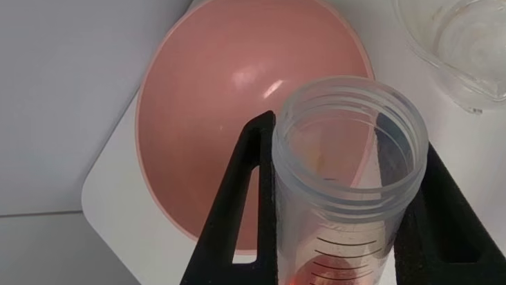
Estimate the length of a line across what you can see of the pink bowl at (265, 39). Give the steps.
Physical size ≈ 14.6 cm
Edges: (142, 170), (326, 3)
Size in pixels = √((326 - 142)² + (170 - 3)²) = 248 px
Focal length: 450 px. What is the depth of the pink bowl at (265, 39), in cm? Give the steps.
Depth = focal length × physical size / size in pixels = 450 × 14.6 / 248 = 26.5 cm
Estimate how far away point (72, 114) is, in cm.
34.0
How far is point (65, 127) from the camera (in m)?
0.342
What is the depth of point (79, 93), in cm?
33.2
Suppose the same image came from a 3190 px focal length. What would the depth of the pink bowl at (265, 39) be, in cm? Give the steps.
Depth = focal length × physical size / size in pixels = 3190 × 14.6 / 248 = 187.8 cm
